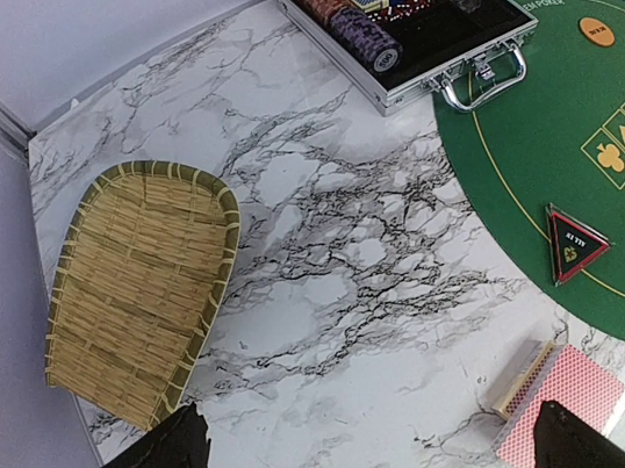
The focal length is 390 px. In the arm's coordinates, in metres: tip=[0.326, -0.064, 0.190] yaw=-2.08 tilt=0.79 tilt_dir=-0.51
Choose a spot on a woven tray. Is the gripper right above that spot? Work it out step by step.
Woven tray: at (152, 237)
Going straight down, the gripper lands at: (371, 393)
Gap right in the picture ~ -0.184 m
Gap up in the picture ~ 0.118 m
Picture right, in the arm's axes = (cos(yaw), sin(yaw)) = (cos(-2.08), sin(-2.08)) = (-0.487, -0.873)
Picture up, in the arm's axes = (-sin(yaw), cos(yaw)) = (0.873, -0.487)
Move = gap right * picture right + gap up * picture up = -0.184 * (-0.487, -0.873) + 0.118 * (0.873, -0.487) = (0.193, 0.103) m
Target = tip + move = (0.326, -0.064) + (0.193, 0.103) = (0.519, 0.039) m
Distance to move = sqrt(0.193**2 + 0.103**2) = 0.219 m
Lined up (within 0.02 m)? 0.219 >= 0.02, so no
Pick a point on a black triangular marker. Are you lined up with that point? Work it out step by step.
Black triangular marker: at (579, 244)
Going straight down, the gripper lands at: (371, 393)
Gap right in the picture ~ 0.176 m
Gap up in the picture ~ 0.106 m
Picture right, in the arm's axes = (cos(yaw), sin(yaw)) = (cos(-2.08), sin(-2.08)) = (-0.487, -0.873)
Picture up, in the arm's axes = (-sin(yaw), cos(yaw)) = (0.873, -0.487)
Move = gap right * picture right + gap up * picture up = 0.176 * (-0.487, -0.873) + 0.106 * (0.873, -0.487) = (0.007, -0.205) m
Target = tip + move = (0.326, -0.064) + (0.007, -0.205) = (0.333, -0.269) m
Distance to move = sqrt(0.007**2 + (-0.205)**2) = 0.205 m
Lined up (within 0.02 m)? 0.205 >= 0.02, so no
